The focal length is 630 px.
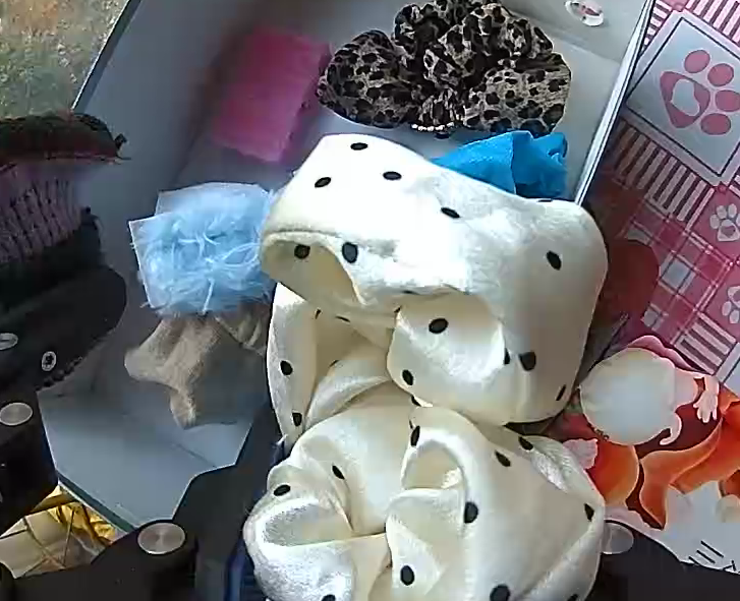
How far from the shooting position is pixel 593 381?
22.3 cm

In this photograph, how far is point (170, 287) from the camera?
24.9 cm

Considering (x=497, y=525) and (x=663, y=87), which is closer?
(x=497, y=525)

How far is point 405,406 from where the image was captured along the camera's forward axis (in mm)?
92

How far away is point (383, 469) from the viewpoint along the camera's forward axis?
0.086 meters

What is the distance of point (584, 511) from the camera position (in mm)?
76

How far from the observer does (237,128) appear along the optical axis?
30.3 cm

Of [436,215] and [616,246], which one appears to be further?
[616,246]

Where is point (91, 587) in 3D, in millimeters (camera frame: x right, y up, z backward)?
(-35, -37, -68)

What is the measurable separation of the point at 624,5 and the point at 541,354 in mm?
217

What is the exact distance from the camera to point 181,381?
0.893 ft

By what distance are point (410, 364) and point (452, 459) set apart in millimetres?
15

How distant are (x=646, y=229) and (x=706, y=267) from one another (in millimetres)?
36

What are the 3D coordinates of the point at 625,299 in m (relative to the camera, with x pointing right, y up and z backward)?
(0.121, -0.001, -0.282)

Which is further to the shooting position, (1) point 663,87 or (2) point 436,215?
(1) point 663,87

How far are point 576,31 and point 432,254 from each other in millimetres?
245

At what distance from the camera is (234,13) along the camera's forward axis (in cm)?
30.6

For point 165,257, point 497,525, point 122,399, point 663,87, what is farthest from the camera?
point 122,399

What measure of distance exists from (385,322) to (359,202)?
18 mm

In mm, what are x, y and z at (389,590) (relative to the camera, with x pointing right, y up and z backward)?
(2, -38, -75)

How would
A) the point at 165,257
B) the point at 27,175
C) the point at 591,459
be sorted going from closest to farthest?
the point at 27,175 < the point at 591,459 < the point at 165,257

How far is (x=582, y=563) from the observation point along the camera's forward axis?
71 millimetres
